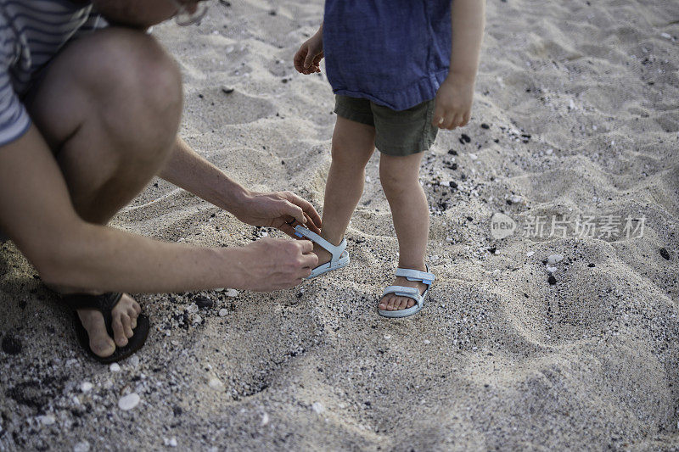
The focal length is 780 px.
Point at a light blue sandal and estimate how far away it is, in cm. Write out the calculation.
Location: (408, 292)
Edge pixels: (390, 317), (428, 266)
Size in the image = √((428 - 390)² + (317 - 266)²) = 64 px
Actual size ≈ 12.0 cm
Depth = focal length × actual size / size in the image = 780 × 12.0 / 64 = 146.2 cm
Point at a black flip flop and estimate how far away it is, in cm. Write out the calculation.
Location: (106, 311)
Edge pixels: (64, 295), (138, 348)
Size in the image = √((138 - 64)² + (348 - 295)²) = 91 px
Actual size ≈ 15.6 cm
Depth = focal length × actual size / size in the image = 780 × 15.6 / 91 = 133.7 cm
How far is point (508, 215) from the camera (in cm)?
176.3
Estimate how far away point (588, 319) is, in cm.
144.7
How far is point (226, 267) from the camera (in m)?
1.262
